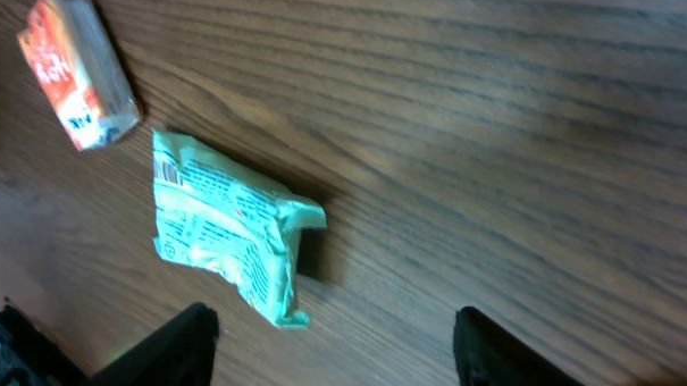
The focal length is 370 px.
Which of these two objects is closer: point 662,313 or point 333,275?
point 662,313

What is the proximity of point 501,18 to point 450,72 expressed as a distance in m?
0.023

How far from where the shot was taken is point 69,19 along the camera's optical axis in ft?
0.645

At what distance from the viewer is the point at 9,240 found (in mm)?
388

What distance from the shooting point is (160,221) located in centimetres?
21.1

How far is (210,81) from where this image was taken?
0.625ft

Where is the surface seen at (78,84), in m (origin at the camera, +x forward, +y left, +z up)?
(0.197, 0.143, 0.059)

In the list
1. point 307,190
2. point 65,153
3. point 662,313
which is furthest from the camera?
point 65,153

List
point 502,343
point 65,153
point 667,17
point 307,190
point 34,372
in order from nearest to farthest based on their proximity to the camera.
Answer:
point 502,343 → point 667,17 → point 307,190 → point 65,153 → point 34,372

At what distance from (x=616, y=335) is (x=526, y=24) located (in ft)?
0.385

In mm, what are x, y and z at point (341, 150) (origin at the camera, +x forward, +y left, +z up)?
(167, 1, 19)

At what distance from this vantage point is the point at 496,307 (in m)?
0.155

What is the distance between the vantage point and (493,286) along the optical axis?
15.3 cm

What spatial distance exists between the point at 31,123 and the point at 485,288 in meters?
0.353

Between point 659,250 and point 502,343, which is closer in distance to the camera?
point 502,343

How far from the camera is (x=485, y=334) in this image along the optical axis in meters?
0.078

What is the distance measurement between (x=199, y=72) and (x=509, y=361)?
0.189 metres

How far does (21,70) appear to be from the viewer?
275 mm

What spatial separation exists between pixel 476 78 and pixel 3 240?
499mm

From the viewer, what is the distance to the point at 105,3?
0.691 ft

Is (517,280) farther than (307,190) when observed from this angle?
No

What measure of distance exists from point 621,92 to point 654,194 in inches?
1.38

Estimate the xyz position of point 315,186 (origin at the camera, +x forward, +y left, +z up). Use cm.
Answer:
(18.0, 1.4, 0.3)
